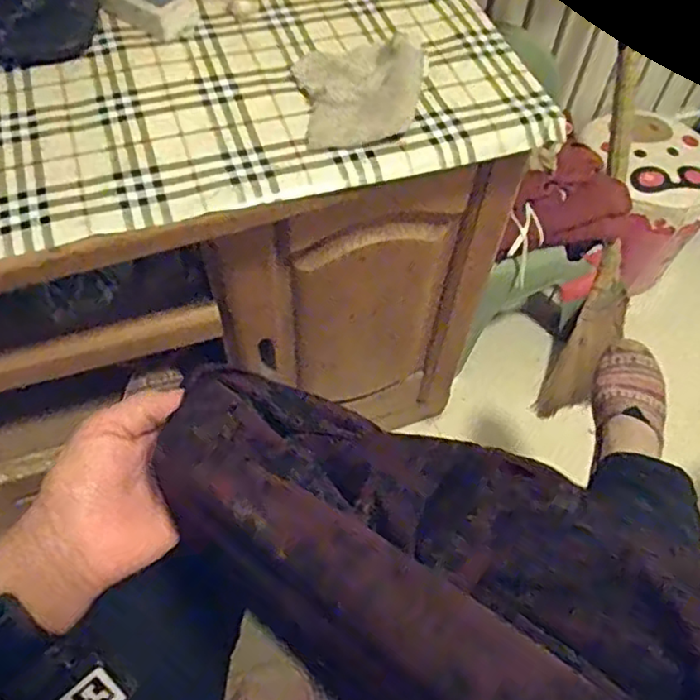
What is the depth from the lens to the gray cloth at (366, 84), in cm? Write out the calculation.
Edge pixels: (296, 84), (424, 54)
True span across the line of sight ≈ 13.1 cm
Span in the image = sqrt((424 - 296)^2 + (84 - 54)^2) = 131 px
Focal length ≈ 640 px
Depth = focal length * true span / span in the image = 640 * 13.1 / 131 = 64.0 cm
